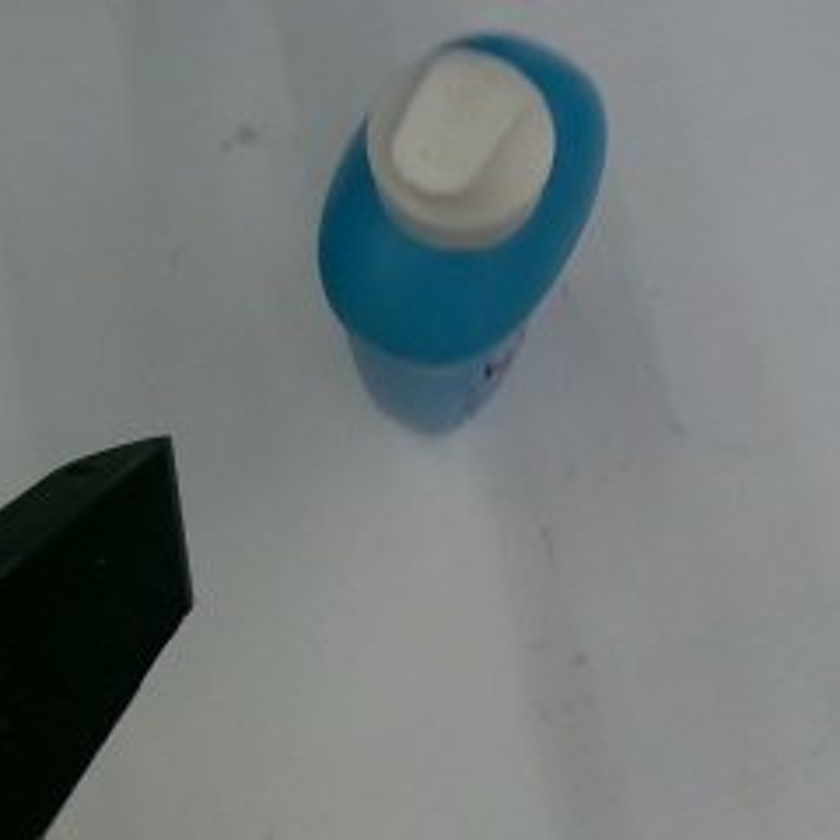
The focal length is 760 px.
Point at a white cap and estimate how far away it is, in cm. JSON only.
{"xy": [460, 134], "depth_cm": 13.3}
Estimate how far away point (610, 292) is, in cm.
33.2
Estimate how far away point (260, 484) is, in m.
0.310
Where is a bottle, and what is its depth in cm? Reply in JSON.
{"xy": [460, 201], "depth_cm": 13.3}
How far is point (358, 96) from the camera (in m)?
0.341
